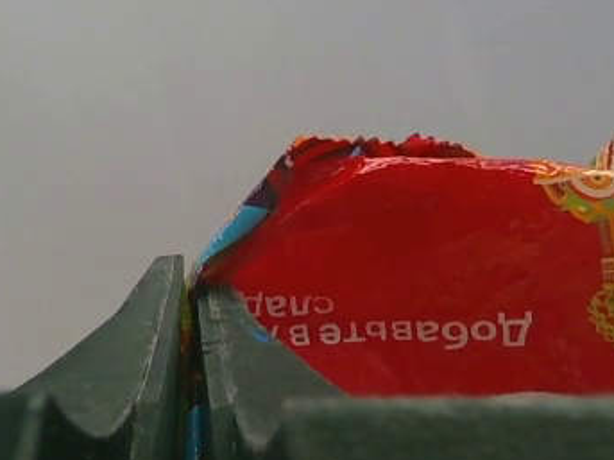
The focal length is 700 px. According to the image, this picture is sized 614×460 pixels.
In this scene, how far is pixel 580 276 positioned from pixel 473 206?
2.4 cm

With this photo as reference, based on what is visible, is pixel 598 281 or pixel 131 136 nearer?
pixel 598 281

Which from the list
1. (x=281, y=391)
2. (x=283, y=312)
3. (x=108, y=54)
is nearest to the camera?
(x=281, y=391)

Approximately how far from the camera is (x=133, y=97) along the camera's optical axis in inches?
17.04

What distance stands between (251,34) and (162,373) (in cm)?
37.3

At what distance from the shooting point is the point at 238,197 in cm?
44.4

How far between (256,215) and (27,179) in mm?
349

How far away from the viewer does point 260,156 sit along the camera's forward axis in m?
0.442

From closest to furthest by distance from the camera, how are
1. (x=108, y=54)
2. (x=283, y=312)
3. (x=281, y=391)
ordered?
(x=281, y=391)
(x=283, y=312)
(x=108, y=54)

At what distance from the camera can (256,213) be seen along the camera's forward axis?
134mm

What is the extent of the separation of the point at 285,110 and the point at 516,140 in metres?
0.142

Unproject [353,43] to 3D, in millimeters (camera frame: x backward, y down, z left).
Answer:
(-437, -115, -28)

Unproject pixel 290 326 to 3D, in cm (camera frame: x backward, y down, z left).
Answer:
(-13.4, 1.8, 0.3)

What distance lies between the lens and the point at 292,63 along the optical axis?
436 millimetres

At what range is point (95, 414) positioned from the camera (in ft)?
0.225

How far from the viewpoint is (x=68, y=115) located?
17.01 inches

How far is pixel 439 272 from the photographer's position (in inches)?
5.52

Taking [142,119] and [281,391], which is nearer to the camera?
[281,391]

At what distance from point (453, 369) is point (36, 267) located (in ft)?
1.208

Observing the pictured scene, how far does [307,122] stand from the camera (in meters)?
0.441

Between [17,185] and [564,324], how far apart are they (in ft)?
1.250

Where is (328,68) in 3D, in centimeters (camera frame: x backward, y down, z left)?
(-43.8, -10.0, -1.3)

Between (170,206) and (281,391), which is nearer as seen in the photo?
(281,391)
